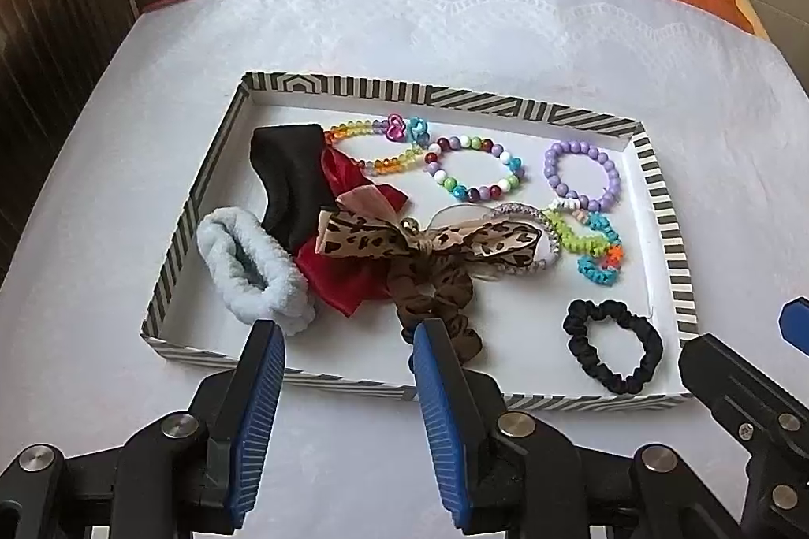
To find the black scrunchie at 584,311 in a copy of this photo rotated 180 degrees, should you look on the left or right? left
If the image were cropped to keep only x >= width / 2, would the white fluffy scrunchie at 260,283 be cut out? yes
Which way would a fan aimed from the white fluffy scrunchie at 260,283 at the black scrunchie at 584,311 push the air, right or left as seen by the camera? right
